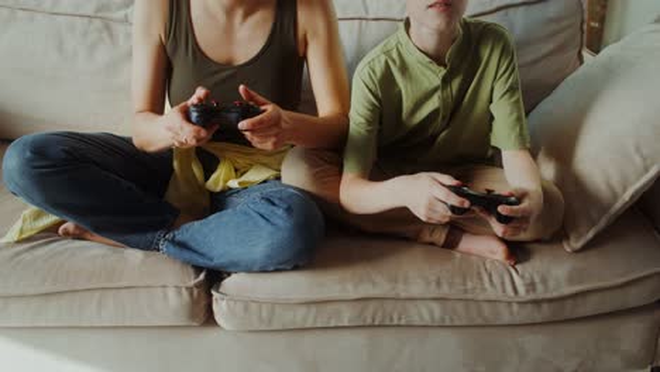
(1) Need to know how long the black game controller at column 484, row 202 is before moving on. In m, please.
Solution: 0.140 meters
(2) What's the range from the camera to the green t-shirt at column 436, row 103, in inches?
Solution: 81.7 inches
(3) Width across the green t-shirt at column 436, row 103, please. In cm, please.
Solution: 37.3 centimeters
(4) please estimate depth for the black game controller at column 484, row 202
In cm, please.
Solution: 187.7 centimeters
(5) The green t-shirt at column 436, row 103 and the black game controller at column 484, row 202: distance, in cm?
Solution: 29.3 centimeters
